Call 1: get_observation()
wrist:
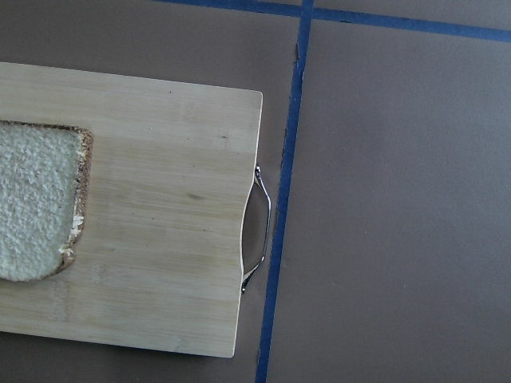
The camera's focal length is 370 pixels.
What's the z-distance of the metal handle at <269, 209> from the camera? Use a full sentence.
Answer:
The metal handle at <269, 209> has a depth from the camera of 34.8 cm.
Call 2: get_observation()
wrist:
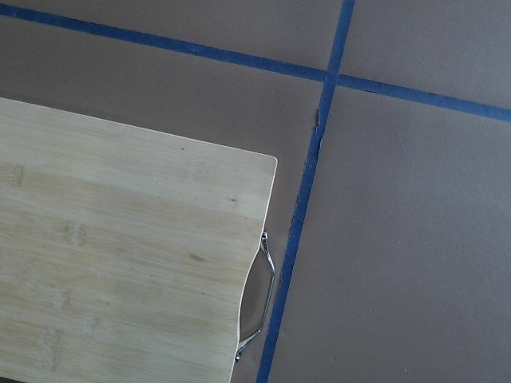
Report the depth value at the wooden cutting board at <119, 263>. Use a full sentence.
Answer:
Measured from the camera, the wooden cutting board at <119, 263> is 32.6 cm away.
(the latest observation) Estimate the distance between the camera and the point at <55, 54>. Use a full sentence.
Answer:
The point at <55, 54> lies at roughly 33.5 cm from the camera.
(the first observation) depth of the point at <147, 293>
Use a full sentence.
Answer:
The distance from the camera to the point at <147, 293> is 34.2 cm.
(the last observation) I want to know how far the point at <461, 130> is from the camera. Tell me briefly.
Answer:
The depth at the point at <461, 130> is 32.9 cm.
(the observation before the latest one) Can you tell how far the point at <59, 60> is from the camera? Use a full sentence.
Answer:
The z-distance from the camera to the point at <59, 60> is 34.4 cm.
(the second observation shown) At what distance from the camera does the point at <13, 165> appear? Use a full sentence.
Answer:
The point at <13, 165> appears at a camera distance of 32.4 cm.
